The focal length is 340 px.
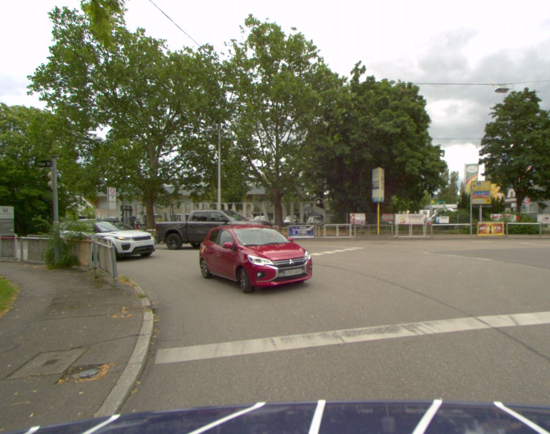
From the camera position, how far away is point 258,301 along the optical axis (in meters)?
7.45

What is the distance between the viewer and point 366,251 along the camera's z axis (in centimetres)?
1547

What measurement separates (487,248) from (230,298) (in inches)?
526

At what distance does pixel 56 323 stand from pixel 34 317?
0.69 metres

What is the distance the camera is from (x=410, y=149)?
94.2 ft

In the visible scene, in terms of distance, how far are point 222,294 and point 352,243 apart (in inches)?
520

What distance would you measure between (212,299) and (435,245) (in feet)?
43.1

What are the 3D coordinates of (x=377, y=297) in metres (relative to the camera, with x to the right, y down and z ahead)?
(2.19, 1.70, 6.91)

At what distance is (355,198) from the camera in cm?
2708

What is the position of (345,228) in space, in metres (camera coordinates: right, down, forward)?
(6.32, 1.02, 29.30)

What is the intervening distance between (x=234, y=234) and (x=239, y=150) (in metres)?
18.2

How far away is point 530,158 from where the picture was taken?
23.0 m

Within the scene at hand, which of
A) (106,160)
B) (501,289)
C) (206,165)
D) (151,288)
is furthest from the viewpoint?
(206,165)

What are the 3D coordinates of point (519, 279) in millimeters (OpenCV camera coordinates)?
(6240, 1581, 7891)

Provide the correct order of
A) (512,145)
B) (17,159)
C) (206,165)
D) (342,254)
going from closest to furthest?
(342,254) → (512,145) → (206,165) → (17,159)

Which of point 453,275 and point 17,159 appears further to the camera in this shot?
point 17,159

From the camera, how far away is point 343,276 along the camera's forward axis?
9.57m

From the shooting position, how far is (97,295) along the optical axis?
835 centimetres

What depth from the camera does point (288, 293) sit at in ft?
25.8

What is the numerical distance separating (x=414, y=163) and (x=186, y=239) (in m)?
17.0

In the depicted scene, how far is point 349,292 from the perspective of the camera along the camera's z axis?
751cm

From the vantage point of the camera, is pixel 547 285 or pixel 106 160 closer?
pixel 547 285

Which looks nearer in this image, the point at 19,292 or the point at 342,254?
the point at 19,292
